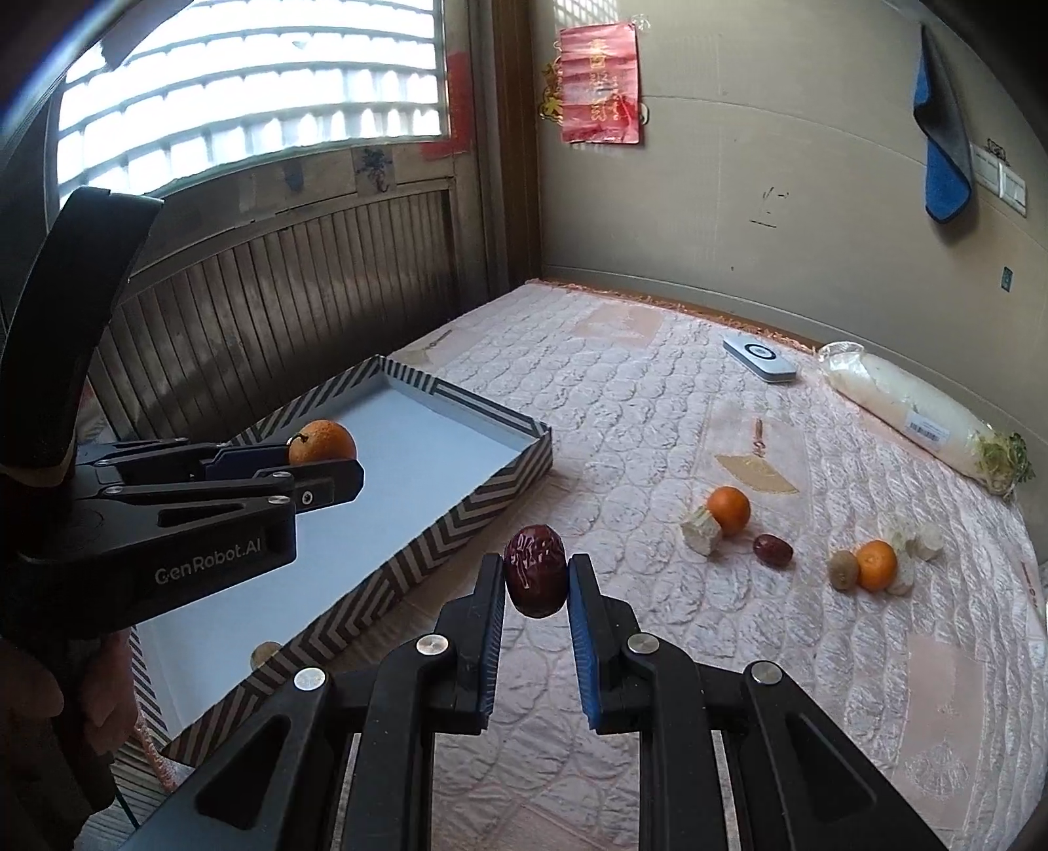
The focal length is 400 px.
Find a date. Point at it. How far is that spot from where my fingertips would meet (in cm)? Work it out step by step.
Where the fingertips would meet: pixel (529, 576), depth ≈ 12.9 cm
Date: pixel (536, 570), depth ≈ 11.1 cm
Forward = object depth − fingertip depth = 11.1 − 12.9 = -1.8 cm
Right of the fingertips ≈ 0.2 cm
Down from the fingertips ≈ -0.7 cm
Straight-line distance = √(forward² + right² + down²) = √((-1.8)² + 0.2² + (-0.7)²) = 1.9 cm
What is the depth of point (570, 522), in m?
0.261
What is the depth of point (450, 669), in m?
0.072
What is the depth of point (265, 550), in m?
0.092
